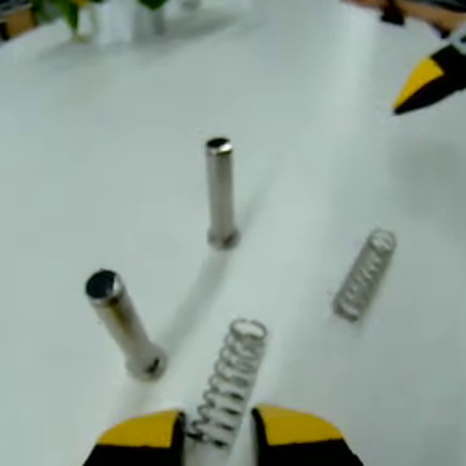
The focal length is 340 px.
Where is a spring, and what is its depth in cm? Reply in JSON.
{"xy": [222, 408], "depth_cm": 12.1}
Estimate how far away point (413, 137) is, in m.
0.24
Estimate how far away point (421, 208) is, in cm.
18.8
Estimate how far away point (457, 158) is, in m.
0.23
